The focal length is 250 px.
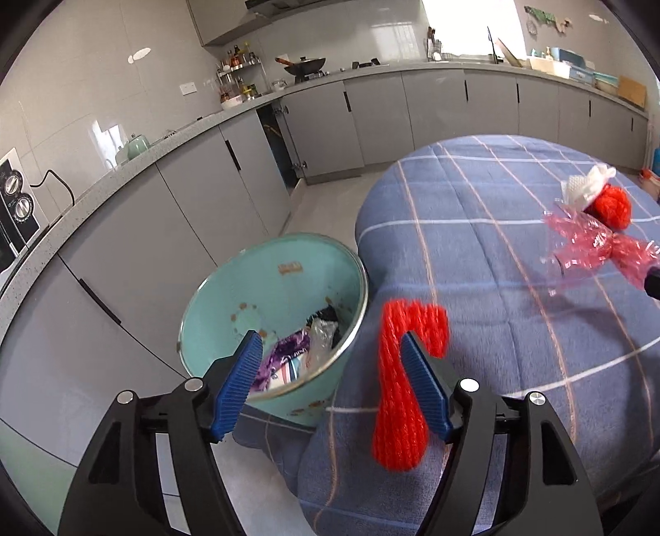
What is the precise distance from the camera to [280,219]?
141.1 cm

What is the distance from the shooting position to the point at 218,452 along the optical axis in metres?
0.642

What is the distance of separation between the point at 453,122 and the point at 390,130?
468mm

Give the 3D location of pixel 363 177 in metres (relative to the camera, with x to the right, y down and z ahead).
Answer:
(0.246, -0.704, 1.810)

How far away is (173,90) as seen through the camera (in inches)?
44.54

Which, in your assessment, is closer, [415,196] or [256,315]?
[415,196]

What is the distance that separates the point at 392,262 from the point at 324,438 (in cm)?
15.7

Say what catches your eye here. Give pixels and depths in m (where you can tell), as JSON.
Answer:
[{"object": "round desk", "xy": [475, 206], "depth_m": 0.260}, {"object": "red cellophane wrapper", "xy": [593, 243]}, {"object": "red net ball", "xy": [612, 206]}, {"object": "pale green bin", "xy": [285, 263], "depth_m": 0.362}, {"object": "red foam net sleeve", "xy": [397, 392]}]

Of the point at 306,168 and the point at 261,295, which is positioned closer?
the point at 261,295

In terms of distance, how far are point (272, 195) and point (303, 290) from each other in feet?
3.472

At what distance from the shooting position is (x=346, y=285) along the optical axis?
0.327 m

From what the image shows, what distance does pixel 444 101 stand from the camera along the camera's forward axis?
1.308m

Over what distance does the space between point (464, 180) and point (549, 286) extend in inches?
8.05

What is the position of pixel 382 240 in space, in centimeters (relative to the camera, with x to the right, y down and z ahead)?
(5.1, -3.1, 24.8)

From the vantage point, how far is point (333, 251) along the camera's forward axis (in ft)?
0.994

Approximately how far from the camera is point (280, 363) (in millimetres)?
329

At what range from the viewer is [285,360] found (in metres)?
0.337

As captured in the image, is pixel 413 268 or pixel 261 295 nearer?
pixel 413 268
